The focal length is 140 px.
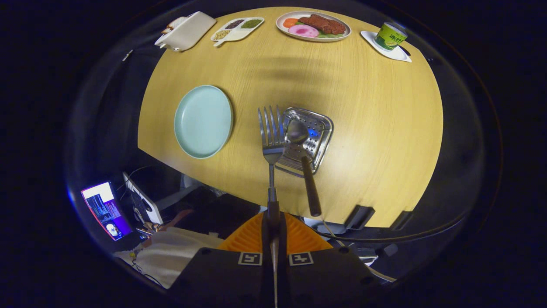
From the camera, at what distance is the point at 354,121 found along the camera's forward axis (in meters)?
0.246

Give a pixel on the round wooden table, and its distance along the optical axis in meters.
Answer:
(377, 126), 0.234 meters

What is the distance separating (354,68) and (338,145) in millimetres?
212

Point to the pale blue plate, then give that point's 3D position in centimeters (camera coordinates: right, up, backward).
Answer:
[203, 121], at (-17.9, 9.7, -33.0)

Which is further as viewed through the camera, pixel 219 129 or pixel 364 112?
pixel 219 129

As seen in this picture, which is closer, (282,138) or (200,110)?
(282,138)

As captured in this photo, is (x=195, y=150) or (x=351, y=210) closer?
(x=351, y=210)

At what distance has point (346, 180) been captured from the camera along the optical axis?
26.9cm

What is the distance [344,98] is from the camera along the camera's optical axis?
244 millimetres

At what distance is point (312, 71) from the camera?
0.251 m

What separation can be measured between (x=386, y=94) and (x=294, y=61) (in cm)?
22.1

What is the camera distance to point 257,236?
0.089 metres

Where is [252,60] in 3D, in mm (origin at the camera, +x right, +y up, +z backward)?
(-52, 264, -278)

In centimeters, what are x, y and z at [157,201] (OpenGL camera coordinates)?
(-108.1, -49.0, -93.2)

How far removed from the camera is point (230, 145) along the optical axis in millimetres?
325

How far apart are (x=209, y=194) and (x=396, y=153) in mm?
1406

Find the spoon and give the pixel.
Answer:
(303, 162)

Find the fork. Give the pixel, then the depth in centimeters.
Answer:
(271, 135), 15.0 centimeters

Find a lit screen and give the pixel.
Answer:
(107, 210)

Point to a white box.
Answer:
(186, 31)

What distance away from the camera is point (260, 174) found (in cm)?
31.7

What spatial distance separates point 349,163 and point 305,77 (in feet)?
0.737

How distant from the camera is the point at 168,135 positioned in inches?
14.95
